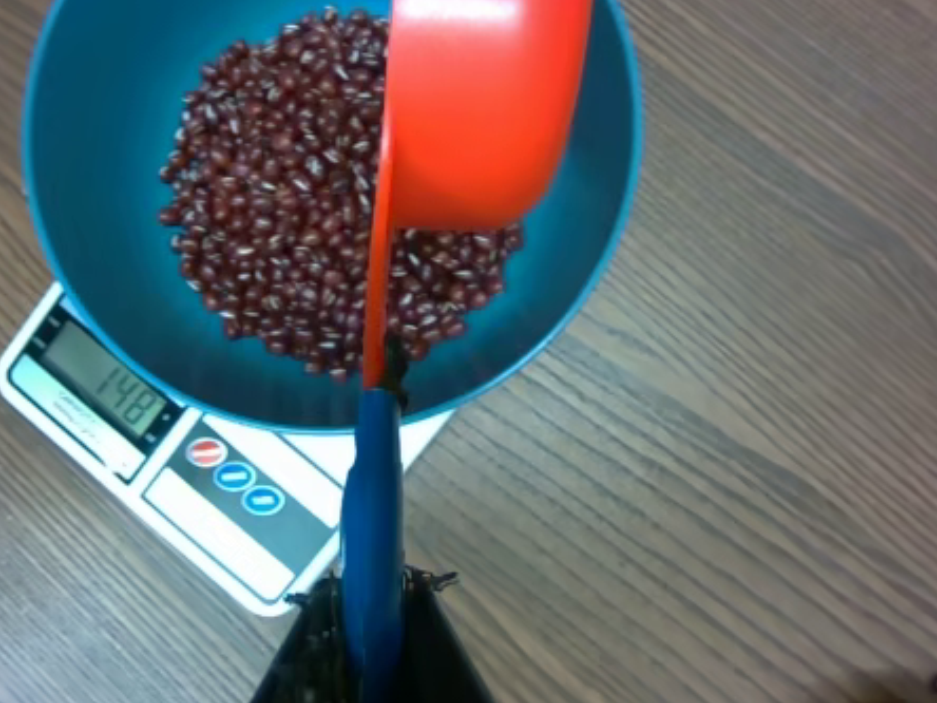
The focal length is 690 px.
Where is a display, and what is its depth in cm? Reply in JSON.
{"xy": [123, 397], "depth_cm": 26.6}
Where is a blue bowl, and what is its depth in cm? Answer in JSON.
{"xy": [127, 45], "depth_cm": 21.1}
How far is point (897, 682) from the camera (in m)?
0.261
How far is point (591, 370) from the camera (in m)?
0.274
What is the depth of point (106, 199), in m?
0.208
